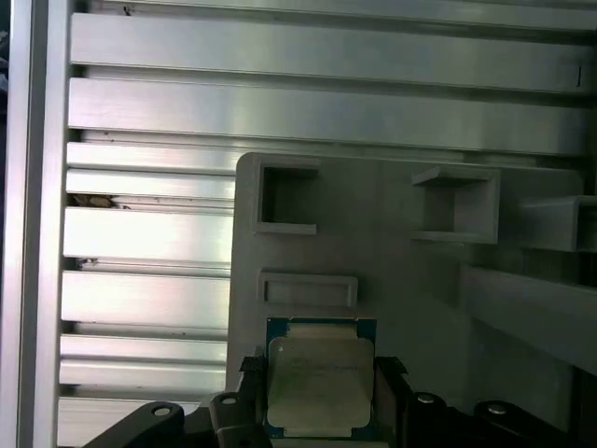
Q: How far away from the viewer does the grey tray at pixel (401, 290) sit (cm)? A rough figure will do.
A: Close to 23 centimeters.
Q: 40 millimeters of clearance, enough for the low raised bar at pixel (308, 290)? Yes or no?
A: yes
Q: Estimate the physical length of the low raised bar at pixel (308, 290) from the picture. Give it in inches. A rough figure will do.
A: Roughly 2 inches at its longest.
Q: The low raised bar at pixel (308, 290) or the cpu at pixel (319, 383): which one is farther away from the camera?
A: The low raised bar is farther.
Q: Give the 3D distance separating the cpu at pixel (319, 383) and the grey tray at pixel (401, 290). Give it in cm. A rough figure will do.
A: That's roughly 10 centimeters.
